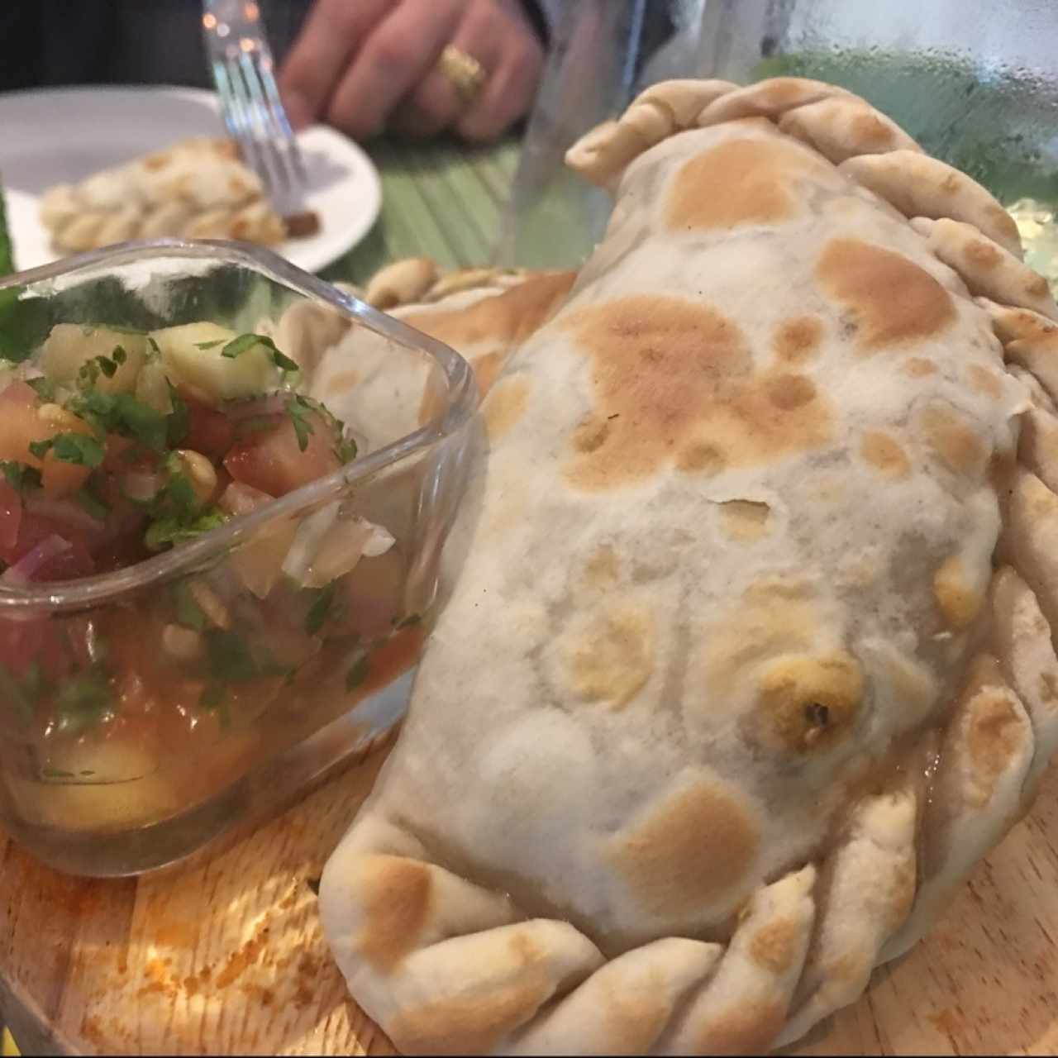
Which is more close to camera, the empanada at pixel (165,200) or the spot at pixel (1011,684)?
The spot at pixel (1011,684).
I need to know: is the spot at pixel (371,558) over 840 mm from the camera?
No.
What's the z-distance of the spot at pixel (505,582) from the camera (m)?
0.496 m.
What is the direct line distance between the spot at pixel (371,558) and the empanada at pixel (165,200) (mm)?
401 mm.
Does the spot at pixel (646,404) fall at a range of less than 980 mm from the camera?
Yes.
